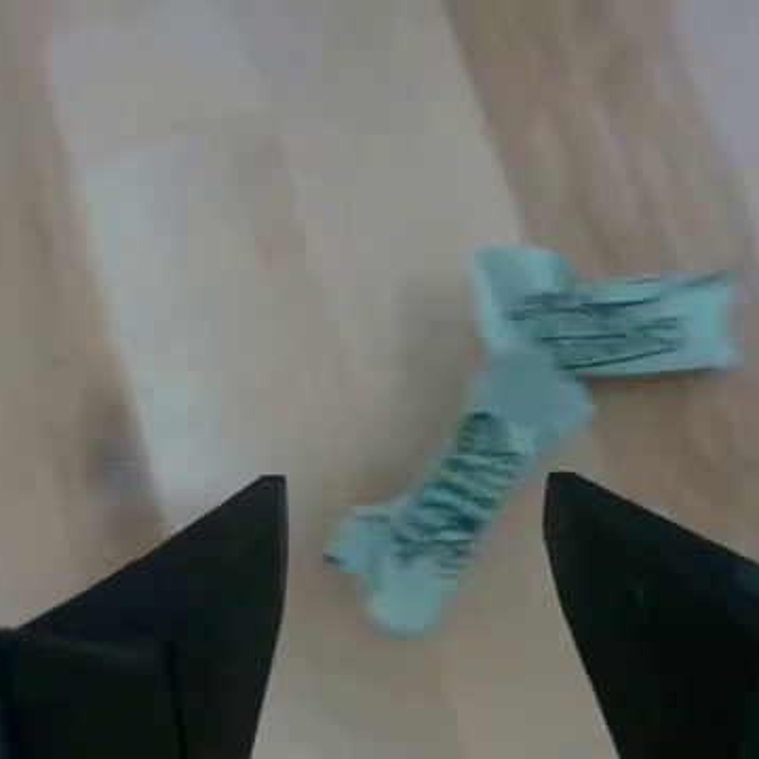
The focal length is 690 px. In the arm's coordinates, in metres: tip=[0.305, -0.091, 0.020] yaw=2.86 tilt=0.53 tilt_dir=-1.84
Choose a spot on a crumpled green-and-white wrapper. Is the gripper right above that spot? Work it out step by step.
Crumpled green-and-white wrapper: pixel (528, 422)
Where the gripper would land: (417, 507)
Offset right in the image ≈ 0.021 m
Offset up in the image ≈ 0.015 m
Image right, in the arm's axes = (cos(yaw), sin(yaw)) = (cos(2.86), sin(2.86)) = (-0.961, 0.278)
Image up, in the arm's axes = (-sin(yaw), cos(yaw)) = (-0.278, -0.961)
Move = offset right · image right + offset up · image up = 0.021 · (-0.961, 0.278) + 0.015 · (-0.278, -0.961) = (-0.024, -0.009) m
Target = tip + move = (0.305, -0.091) + (-0.024, -0.009) = (0.281, -0.100) m
Distance to move = √((-0.024)² + (-0.009)²) = 0.026 m
Lined up (within 0.02 m)? 0.026 ≥ 0.02, so no
